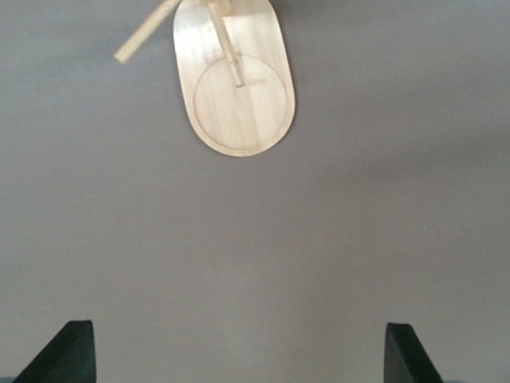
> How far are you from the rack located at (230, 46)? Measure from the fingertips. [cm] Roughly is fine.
The fingertips are 39 cm from the rack located at (230, 46).
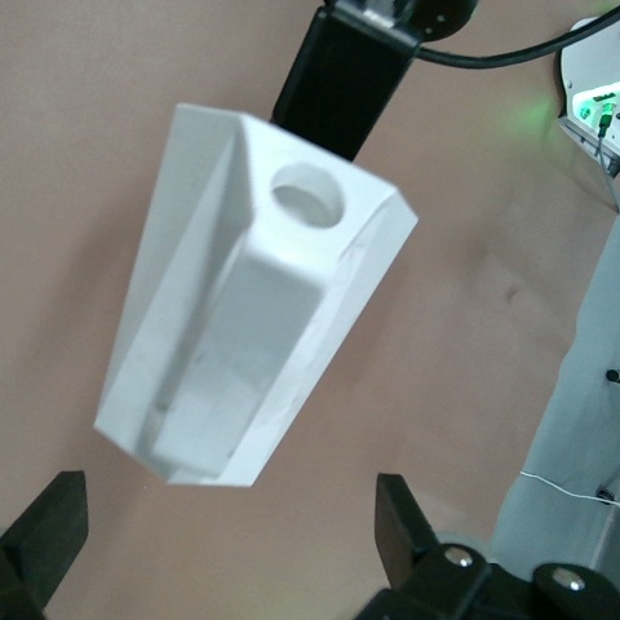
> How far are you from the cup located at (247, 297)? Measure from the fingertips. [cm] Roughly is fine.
The fingertips are 7 cm from the cup located at (247, 297).
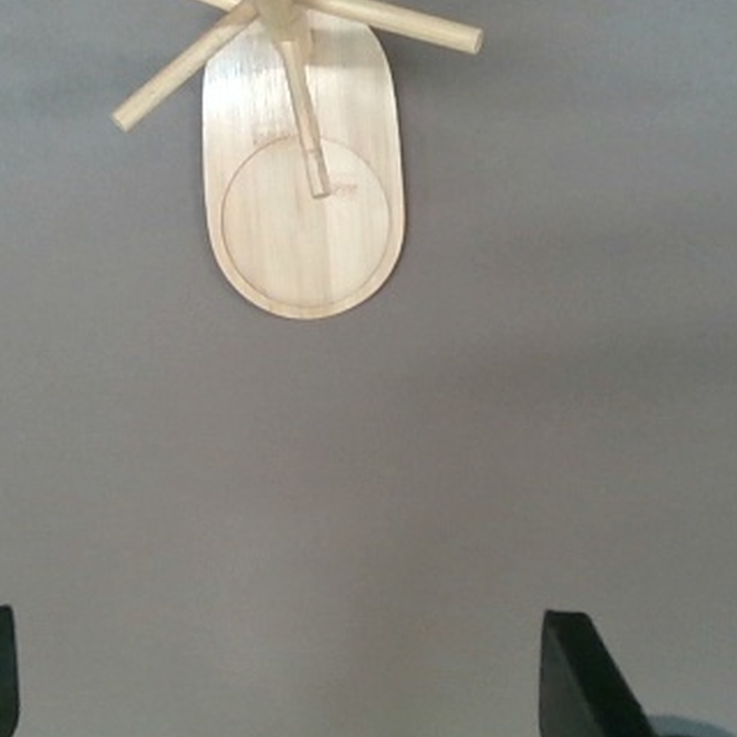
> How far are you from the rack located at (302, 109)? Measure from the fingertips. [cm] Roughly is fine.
The fingertips are 37 cm from the rack located at (302, 109).
